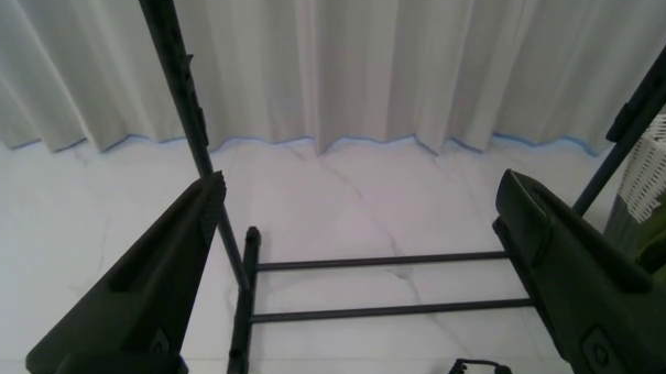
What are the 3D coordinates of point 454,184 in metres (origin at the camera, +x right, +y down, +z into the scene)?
(0.412, -0.009, 1.212)

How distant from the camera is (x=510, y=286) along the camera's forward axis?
91.3 cm

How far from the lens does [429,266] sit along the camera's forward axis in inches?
37.63

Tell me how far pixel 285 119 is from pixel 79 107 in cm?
69.6

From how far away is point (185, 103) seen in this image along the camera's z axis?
44.9 centimetres

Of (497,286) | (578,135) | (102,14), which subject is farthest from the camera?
(578,135)

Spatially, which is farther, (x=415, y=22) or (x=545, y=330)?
(x=415, y=22)

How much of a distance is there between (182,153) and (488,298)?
1114mm

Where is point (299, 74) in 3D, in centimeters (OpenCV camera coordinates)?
(-11.0, -37.9, 120.2)

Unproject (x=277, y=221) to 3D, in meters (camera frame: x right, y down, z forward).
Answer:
(-0.165, 0.105, 1.080)

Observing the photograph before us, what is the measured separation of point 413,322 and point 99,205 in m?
1.008

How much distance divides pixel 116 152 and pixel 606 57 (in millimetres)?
1724

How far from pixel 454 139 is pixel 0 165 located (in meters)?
1.653

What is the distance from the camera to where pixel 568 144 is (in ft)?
4.498

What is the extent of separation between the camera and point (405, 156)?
51.86 inches

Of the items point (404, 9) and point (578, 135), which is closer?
point (404, 9)

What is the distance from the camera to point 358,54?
1159mm

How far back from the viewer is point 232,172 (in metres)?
1.236

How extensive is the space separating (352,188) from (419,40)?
51.7 cm

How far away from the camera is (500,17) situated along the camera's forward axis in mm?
1045

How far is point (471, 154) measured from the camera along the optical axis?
52.28 inches

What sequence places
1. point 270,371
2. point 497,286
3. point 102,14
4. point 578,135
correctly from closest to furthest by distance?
1. point 270,371
2. point 497,286
3. point 102,14
4. point 578,135

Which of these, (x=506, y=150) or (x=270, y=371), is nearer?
(x=270, y=371)
